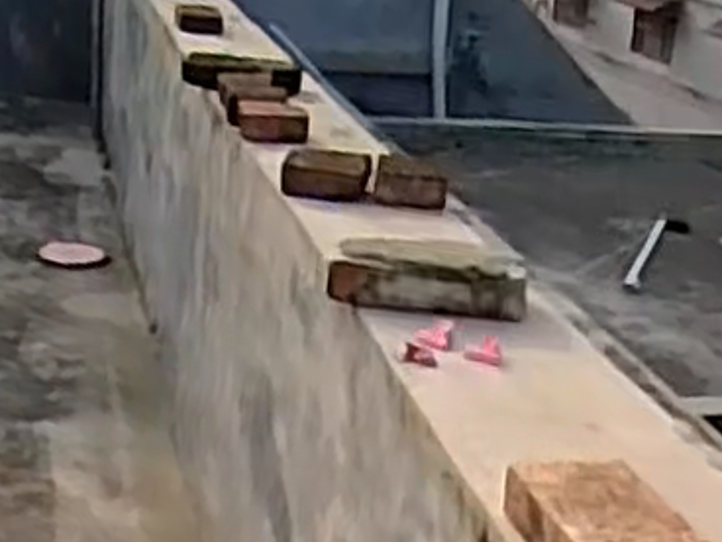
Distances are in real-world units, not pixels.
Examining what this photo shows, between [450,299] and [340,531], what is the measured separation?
357mm

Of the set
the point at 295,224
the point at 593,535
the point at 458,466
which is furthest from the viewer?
the point at 295,224

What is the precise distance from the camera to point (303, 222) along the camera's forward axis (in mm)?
2064

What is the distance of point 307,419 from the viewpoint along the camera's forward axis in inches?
79.09

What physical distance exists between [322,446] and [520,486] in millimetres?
753

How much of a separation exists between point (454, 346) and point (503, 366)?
6.6 cm

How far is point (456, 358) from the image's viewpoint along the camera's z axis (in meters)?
1.557

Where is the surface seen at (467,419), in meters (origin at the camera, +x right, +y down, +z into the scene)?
(0.109, 0.151, 1.424)

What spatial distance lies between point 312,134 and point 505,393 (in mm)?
1216

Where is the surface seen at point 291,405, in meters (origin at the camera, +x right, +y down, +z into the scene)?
(-0.105, 0.203, 2.120)

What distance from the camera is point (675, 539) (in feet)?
3.542

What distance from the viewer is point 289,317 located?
7.084ft

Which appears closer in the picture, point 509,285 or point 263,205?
point 509,285

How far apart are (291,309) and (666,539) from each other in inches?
44.94

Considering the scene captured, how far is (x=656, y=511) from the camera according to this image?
111.9 cm

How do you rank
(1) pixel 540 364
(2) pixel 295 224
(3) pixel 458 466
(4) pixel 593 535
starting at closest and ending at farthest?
(4) pixel 593 535, (3) pixel 458 466, (1) pixel 540 364, (2) pixel 295 224

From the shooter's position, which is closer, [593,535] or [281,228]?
[593,535]

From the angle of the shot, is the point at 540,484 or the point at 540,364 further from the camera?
the point at 540,364

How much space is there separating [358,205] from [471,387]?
739 mm

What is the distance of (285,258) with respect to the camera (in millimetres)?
2171

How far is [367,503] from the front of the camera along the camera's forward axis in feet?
5.468

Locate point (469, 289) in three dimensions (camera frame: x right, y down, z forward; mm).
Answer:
(130, 22, 1667)

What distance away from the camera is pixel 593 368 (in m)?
1.556
